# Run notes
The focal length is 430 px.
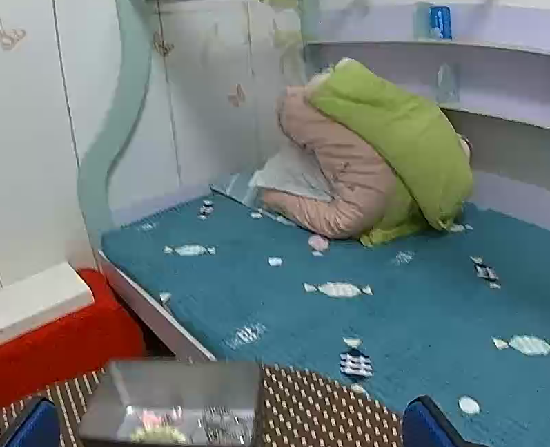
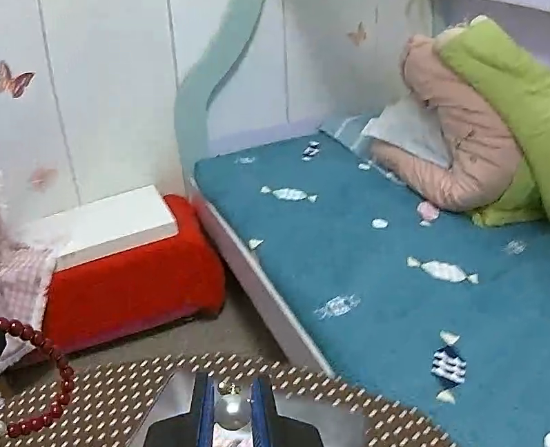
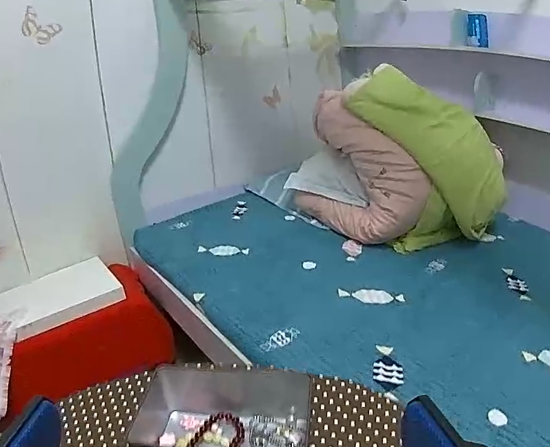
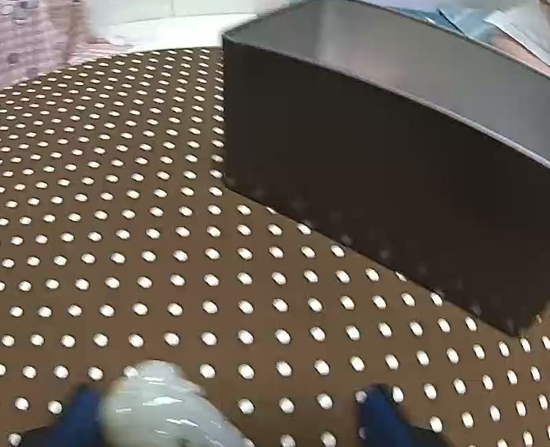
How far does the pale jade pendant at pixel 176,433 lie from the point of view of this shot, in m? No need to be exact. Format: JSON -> {"value_m": 0.1}
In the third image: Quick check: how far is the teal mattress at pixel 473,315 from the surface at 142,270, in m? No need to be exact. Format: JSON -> {"value_m": 1.1}
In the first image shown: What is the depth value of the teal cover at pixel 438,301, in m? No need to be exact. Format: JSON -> {"value_m": 1.0}
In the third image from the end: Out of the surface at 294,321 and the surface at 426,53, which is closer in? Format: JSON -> {"value": "surface at 294,321"}
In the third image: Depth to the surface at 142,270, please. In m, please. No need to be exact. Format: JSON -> {"value_m": 1.5}
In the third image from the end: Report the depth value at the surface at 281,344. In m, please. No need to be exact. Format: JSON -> {"value_m": 0.9}
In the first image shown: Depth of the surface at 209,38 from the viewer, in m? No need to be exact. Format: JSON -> {"value_m": 1.6}
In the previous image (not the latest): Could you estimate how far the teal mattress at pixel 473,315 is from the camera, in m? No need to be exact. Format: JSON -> {"value_m": 1.0}
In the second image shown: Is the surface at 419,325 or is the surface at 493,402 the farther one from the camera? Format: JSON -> {"value": "surface at 419,325"}
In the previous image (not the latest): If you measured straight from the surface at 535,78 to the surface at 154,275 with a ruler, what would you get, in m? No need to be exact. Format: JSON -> {"value_m": 1.5}
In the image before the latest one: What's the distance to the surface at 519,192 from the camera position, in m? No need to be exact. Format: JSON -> {"value_m": 1.4}
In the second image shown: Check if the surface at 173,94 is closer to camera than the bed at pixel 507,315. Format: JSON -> {"value": false}
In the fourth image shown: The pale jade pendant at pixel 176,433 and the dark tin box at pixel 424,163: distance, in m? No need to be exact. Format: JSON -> {"value_m": 0.1}
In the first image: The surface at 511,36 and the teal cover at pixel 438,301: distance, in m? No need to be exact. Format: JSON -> {"value_m": 1.0}
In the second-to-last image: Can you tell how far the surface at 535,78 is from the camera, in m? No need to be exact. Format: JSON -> {"value_m": 1.2}
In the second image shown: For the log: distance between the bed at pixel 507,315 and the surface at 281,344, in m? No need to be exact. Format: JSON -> {"value_m": 0.5}
